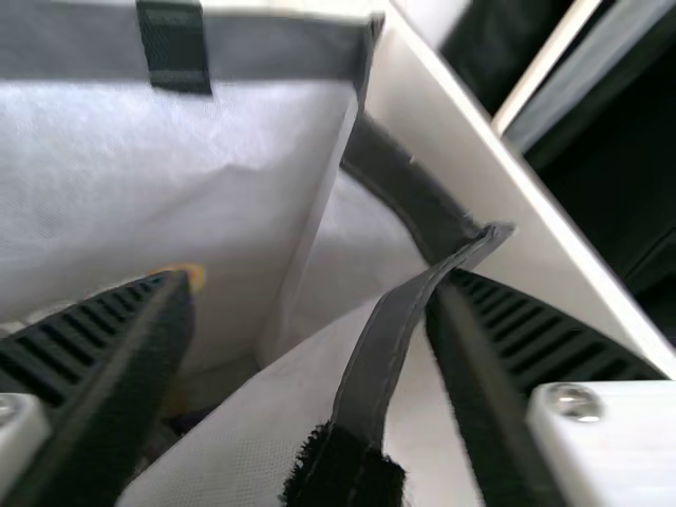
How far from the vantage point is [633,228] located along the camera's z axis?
1.666 feet

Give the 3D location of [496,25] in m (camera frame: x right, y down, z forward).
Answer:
(0.224, -0.322, 0.583)

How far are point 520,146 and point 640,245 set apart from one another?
0.622ft

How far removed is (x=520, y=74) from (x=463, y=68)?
8.3cm

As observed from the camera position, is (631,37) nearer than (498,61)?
Yes

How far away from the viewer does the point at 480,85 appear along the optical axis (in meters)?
0.62

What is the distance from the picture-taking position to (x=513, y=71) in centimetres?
59.7

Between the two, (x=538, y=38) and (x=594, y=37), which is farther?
(x=538, y=38)

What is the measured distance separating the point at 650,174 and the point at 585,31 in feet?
0.61

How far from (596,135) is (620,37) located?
0.393 feet

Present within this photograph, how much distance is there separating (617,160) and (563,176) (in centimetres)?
6.5

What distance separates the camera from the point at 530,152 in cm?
55.5

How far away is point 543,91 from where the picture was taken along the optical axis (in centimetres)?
47.9

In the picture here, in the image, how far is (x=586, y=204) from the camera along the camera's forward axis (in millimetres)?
553

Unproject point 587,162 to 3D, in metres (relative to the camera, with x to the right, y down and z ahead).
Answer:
(0.327, -0.119, 0.540)

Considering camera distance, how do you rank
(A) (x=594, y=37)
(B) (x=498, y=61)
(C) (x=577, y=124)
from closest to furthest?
(A) (x=594, y=37), (C) (x=577, y=124), (B) (x=498, y=61)

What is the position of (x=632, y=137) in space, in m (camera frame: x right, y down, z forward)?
(0.356, -0.139, 0.497)

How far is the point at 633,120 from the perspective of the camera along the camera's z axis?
492 millimetres

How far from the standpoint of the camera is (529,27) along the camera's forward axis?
22.33 inches

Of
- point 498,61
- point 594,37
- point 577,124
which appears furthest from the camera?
point 498,61

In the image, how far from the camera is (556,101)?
19.34 inches

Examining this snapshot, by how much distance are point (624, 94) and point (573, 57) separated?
3.66 inches
